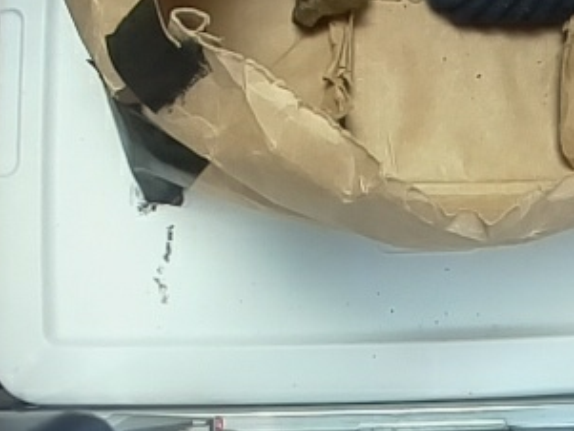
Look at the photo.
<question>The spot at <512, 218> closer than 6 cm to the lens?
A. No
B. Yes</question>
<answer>A. No</answer>
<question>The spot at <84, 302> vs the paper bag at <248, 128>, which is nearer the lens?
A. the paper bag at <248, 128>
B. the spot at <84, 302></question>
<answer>A. the paper bag at <248, 128></answer>
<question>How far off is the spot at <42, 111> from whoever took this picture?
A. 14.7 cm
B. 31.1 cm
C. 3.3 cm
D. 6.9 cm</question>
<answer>B. 31.1 cm</answer>
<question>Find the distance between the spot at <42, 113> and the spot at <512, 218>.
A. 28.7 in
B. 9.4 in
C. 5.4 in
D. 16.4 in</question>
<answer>B. 9.4 in</answer>
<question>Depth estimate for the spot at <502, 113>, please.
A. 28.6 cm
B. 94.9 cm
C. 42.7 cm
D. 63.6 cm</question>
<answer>A. 28.6 cm</answer>
